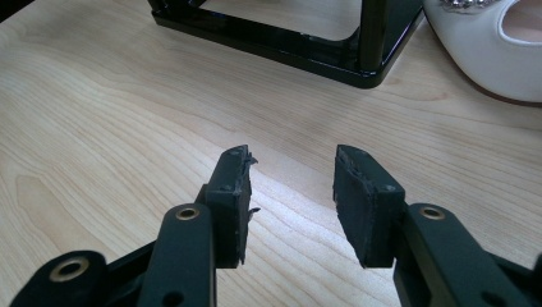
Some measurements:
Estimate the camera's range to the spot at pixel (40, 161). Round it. 24 centimetres.
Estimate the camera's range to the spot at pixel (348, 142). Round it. 19 centimetres.
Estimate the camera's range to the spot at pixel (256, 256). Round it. 16 centimetres.
